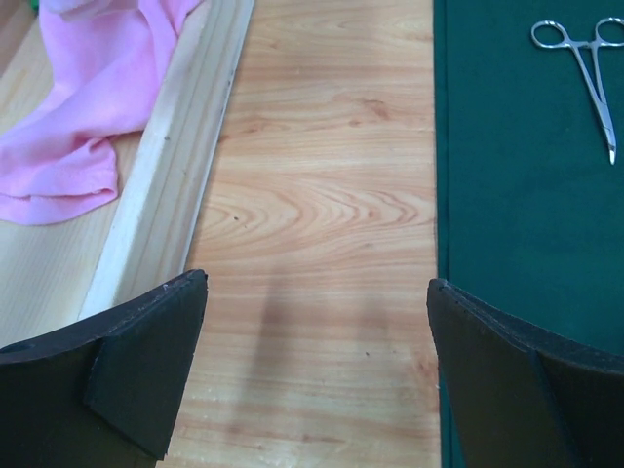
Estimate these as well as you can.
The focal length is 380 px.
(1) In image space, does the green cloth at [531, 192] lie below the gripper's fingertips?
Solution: no
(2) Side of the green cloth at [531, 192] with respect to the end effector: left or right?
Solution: right
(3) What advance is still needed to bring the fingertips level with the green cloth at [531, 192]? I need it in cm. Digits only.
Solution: 8.4
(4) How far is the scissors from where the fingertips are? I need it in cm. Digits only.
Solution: 26.2
